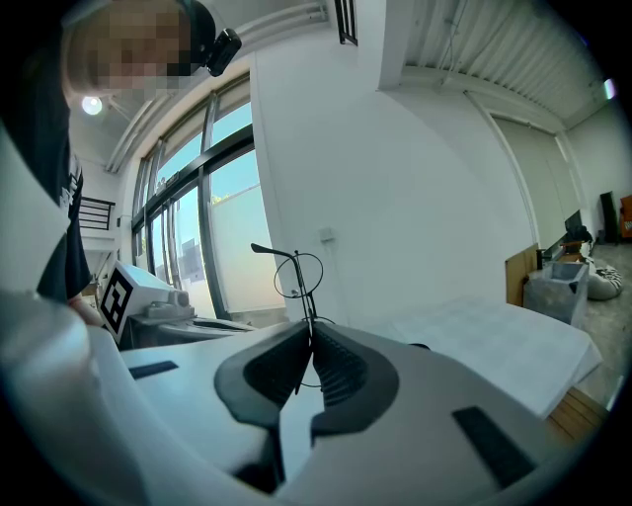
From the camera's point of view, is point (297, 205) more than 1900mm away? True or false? False.
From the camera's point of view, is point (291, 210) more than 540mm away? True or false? True.
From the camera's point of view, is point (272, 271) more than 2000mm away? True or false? False.
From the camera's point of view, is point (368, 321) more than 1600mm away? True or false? False.
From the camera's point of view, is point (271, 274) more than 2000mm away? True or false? False.
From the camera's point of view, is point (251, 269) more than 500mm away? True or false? True.
